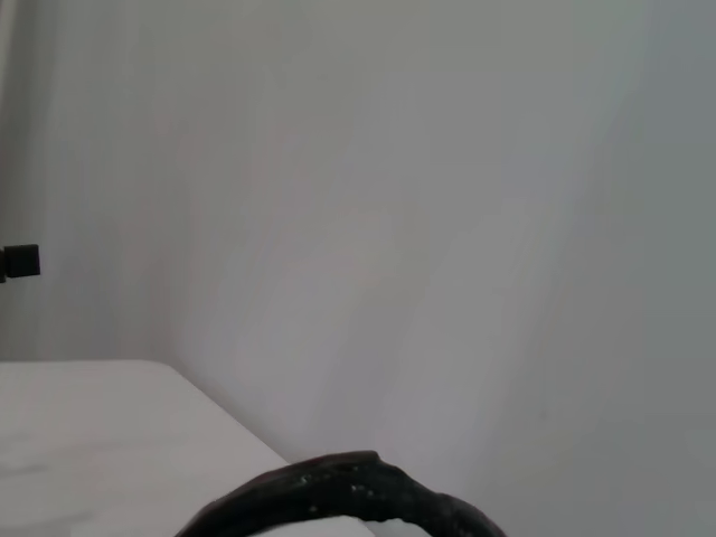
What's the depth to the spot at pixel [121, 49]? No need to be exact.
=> Judging by eye, the spot at pixel [121, 49] is 902 millimetres from the camera.
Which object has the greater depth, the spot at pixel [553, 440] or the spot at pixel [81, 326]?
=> Given the spot at pixel [553, 440] and the spot at pixel [81, 326], the farther one from the lens is the spot at pixel [81, 326].
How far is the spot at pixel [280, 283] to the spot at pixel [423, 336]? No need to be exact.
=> The estimated distance from the spot at pixel [423, 336] to the spot at pixel [280, 283] is 181 millimetres.
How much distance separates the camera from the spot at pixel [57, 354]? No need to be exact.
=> In camera coordinates, the spot at pixel [57, 354] has a depth of 1002 millimetres.
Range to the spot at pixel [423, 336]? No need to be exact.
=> The distance between the lens and the spot at pixel [423, 336] is 509 millimetres.
